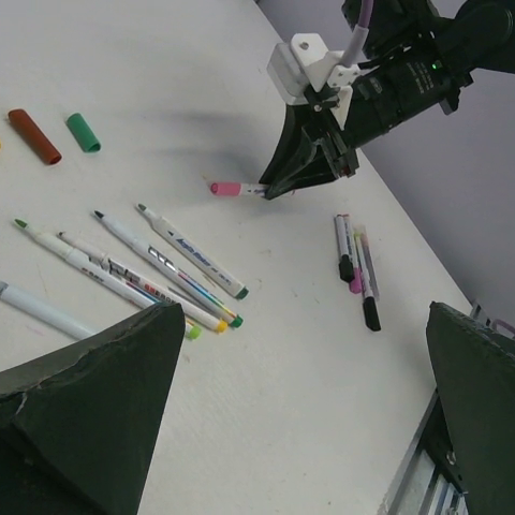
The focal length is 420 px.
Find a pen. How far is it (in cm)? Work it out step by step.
Location: (159, 224)
Opposite edges: (137, 205), (244, 296)
Apparent size = sqrt((244 - 137)^2 + (296 - 205)^2) = 140 px
Real size ≈ 11.1 cm
Depth = focal length * real size / apparent size = 420 * 11.1 / 140 = 33.3 cm
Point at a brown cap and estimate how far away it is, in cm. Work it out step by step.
Location: (24, 123)
Opposite edges: (12, 111), (55, 163)
Apparent size = sqrt((55 - 12)^2 + (163 - 111)^2) = 67 px
Real size ≈ 4.5 cm
Depth = focal length * real size / apparent size = 420 * 4.5 / 67 = 28.2 cm
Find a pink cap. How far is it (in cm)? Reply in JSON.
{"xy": [219, 188], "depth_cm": 40.6}
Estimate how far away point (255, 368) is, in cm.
32.9
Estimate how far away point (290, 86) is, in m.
0.312
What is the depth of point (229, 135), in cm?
47.8
